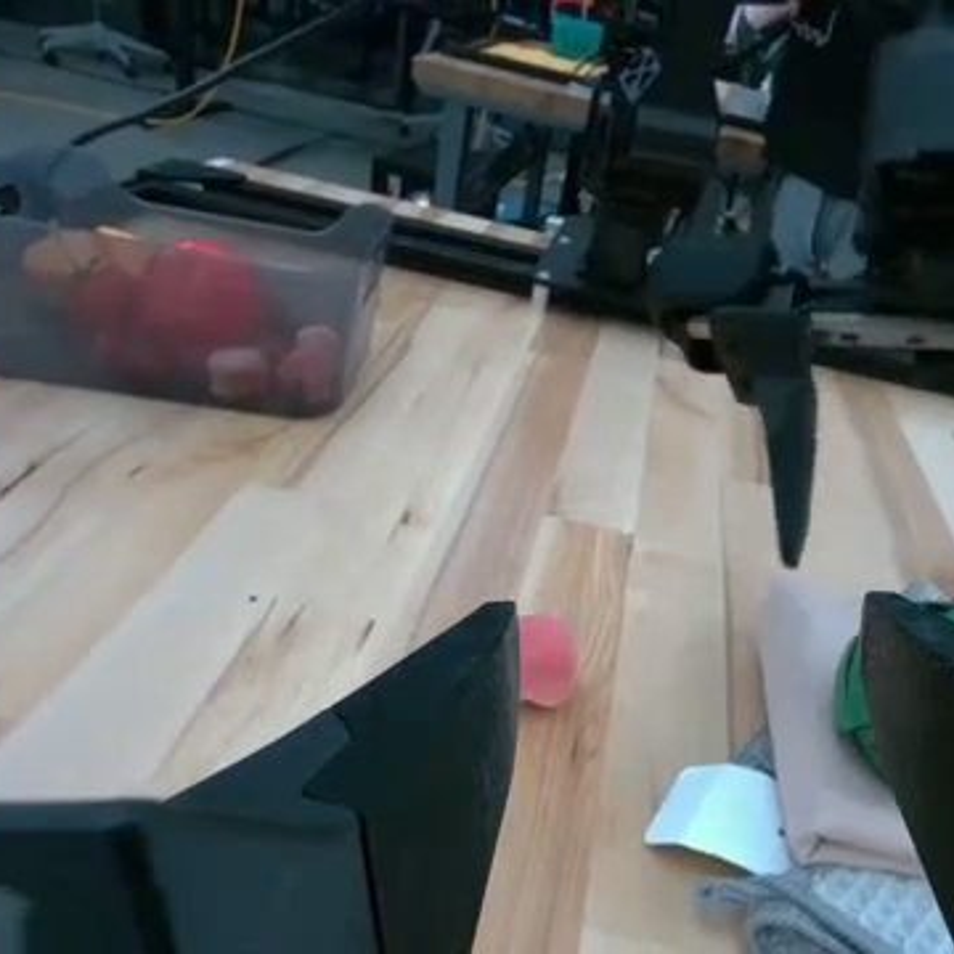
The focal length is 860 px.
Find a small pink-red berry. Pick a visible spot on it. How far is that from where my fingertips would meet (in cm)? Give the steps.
Where the fingertips would meet: pixel (687, 635), depth ≈ 11.0 cm
Small pink-red berry: pixel (541, 661), depth ≈ 29.7 cm
Ahead = object depth − fingertip depth = 29.7 − 11.0 = 18.7 cm
Right of the fingertips ≈ -3.3 cm
Down from the fingertips ≈ 4.2 cm
Distance = √(ahead² + right² + down²) = √(18.7² + (-3.3)² + 4.2²) = 19.4 cm
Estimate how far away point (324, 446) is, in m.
0.42
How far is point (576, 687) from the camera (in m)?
0.32
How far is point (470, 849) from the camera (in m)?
0.08
